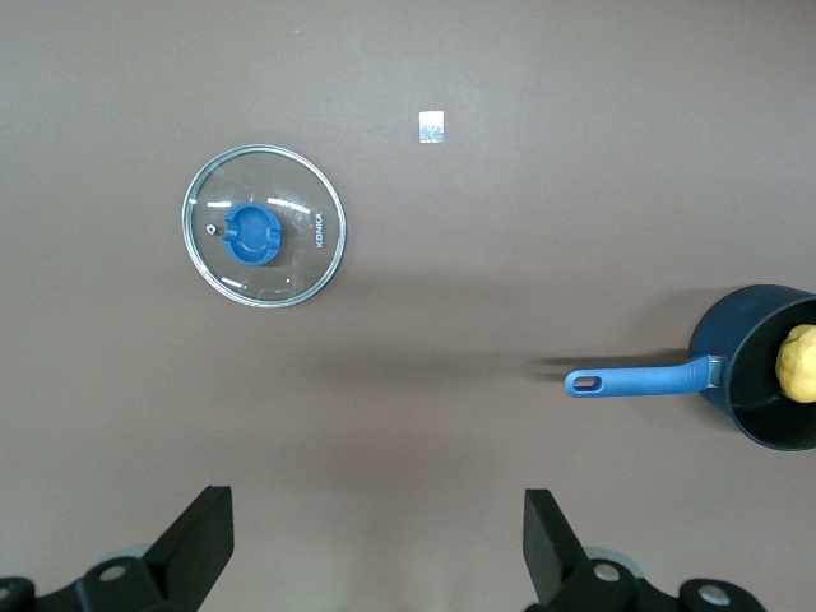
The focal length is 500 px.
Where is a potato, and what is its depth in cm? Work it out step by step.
Location: (797, 364)
Edge pixels: (795, 327), (795, 402)
Apparent size = 402 - 327 = 75 px
Physical size: about 8.2 cm
Distance = focal length * physical size / apparent size = 500 * 8.2 / 75 = 54.7 cm
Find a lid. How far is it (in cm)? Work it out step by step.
Location: (264, 244)
Edge pixels: (263, 145), (263, 306)
Apparent size = 306 - 145 = 161 px
Physical size: about 17.0 cm
Distance = focal length * physical size / apparent size = 500 * 17.0 / 161 = 52.8 cm
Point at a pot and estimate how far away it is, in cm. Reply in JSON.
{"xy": [751, 383], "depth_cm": 56.4}
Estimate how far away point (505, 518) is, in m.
0.627
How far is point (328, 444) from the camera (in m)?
0.595
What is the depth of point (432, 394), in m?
0.581
